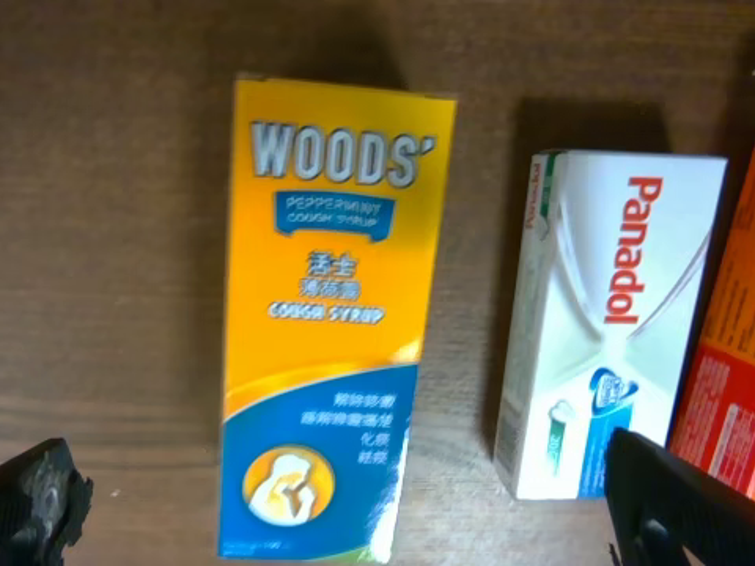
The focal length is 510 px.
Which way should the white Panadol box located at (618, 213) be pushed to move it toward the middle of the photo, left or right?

Left.

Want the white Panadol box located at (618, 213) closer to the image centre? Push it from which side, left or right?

Right.

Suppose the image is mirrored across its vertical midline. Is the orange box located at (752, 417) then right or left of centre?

Left.

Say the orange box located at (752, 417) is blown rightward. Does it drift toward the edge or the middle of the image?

The edge.

